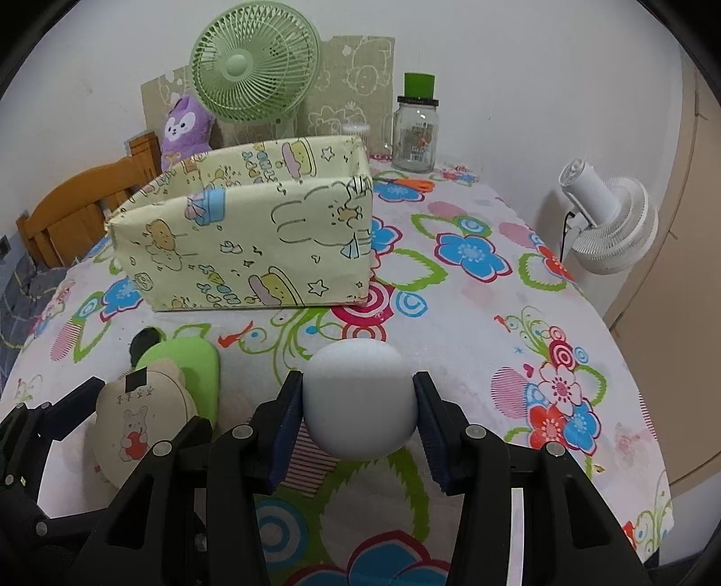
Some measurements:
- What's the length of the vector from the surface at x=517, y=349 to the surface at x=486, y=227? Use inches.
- From the surface at x=517, y=349 to the surface at x=486, y=227 it is 7.4 inches.
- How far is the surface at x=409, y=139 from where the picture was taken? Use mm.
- The depth of the surface at x=409, y=139 is 403 millimeters.
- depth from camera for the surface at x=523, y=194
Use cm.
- The surface at x=523, y=194 is at a depth of 60.7 centimeters.
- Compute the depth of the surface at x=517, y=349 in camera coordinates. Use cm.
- The surface at x=517, y=349 has a depth from the camera of 17.8 centimeters.
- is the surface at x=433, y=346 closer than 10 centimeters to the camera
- no
